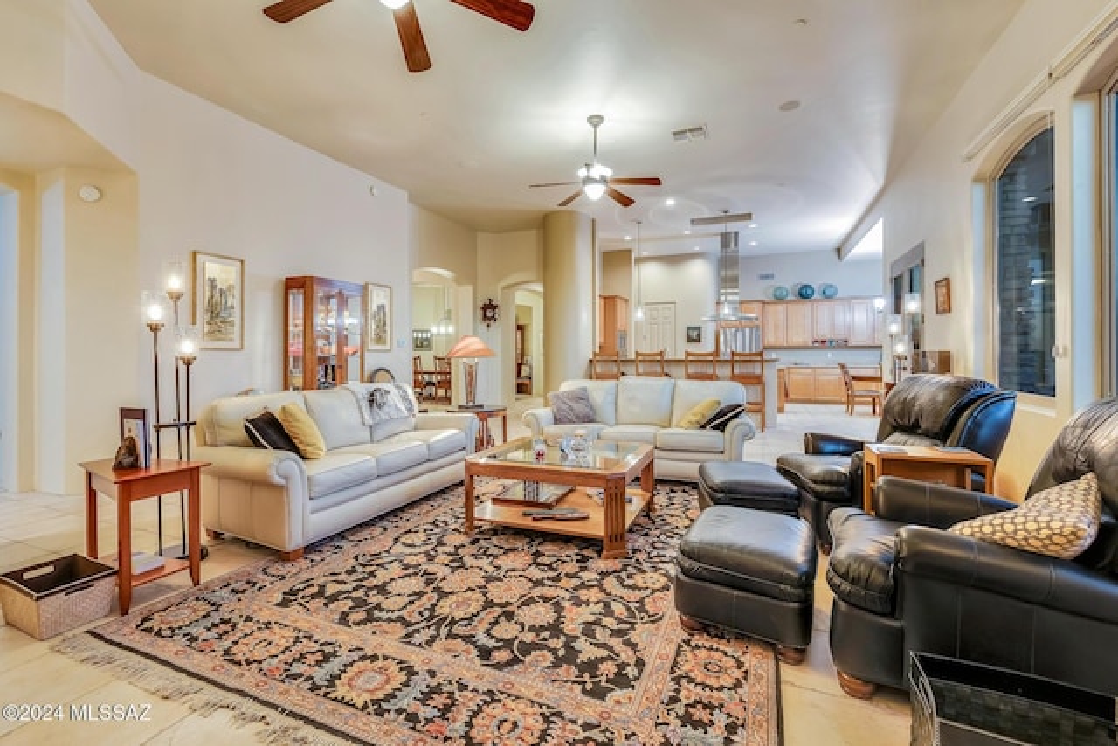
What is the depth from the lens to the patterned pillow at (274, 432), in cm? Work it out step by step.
Opposite edges: (266, 410), (295, 454)
Actual span across the view ≈ 32.9 cm
Span in the image = √((295 − 266)² + (454 − 410)²) = 53 px
Focal length ≈ 490 px
Depth = focal length × actual span / span in the image = 490 × 32.9 / 53 = 304.2 cm
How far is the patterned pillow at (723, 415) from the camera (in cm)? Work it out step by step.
Opposite edges: (700, 427), (744, 403)
Actual span across the view ≈ 44.8 cm
Span in the image = √((744 − 700)² + (427 − 403)²) = 50 px
Depth = focal length × actual span / span in the image = 490 × 44.8 / 50 = 439.0 cm
